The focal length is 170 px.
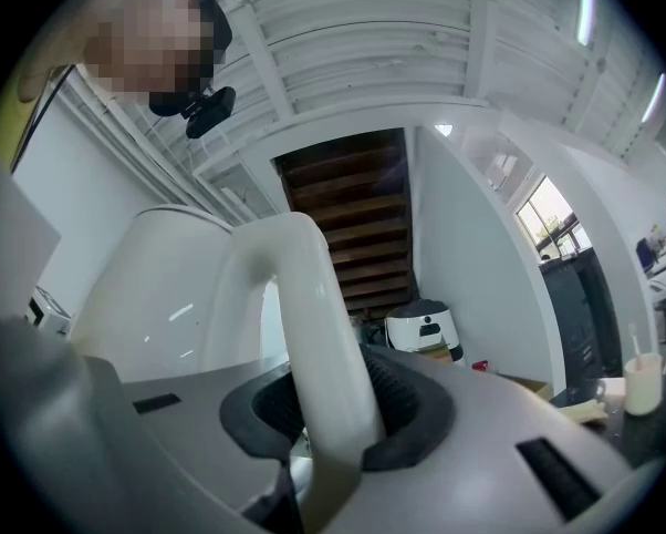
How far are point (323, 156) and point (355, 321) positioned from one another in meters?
1.646

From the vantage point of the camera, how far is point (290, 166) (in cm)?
159.4

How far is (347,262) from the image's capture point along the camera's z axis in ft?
6.893

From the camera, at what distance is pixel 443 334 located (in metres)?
1.070

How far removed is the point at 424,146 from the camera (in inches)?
48.26

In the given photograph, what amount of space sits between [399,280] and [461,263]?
122.6 cm

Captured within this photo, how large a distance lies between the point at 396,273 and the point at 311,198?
1.432m

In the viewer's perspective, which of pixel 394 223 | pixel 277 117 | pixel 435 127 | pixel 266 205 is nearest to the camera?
pixel 435 127

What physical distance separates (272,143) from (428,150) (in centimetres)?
137.7

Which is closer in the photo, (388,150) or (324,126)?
(324,126)

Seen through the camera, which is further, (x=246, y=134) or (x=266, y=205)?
(x=266, y=205)

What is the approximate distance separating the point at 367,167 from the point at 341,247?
98.4 centimetres

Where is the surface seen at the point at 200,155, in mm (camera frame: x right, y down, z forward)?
(-1461, -1219, 1368)

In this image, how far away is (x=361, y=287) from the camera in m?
2.382

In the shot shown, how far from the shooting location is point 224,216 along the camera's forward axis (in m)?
1.926

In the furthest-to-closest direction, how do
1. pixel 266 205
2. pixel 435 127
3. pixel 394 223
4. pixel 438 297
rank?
pixel 266 205 → pixel 394 223 → pixel 438 297 → pixel 435 127

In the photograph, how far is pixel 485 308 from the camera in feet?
2.743

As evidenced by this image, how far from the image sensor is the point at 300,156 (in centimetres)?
160.9

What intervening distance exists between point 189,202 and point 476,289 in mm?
2876

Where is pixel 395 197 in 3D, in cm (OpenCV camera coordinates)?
(68.7, -76.7, 170.5)

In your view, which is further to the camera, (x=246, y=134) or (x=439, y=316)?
(x=246, y=134)

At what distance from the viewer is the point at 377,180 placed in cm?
156.9

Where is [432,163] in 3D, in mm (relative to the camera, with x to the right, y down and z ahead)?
(859, -909, 1194)
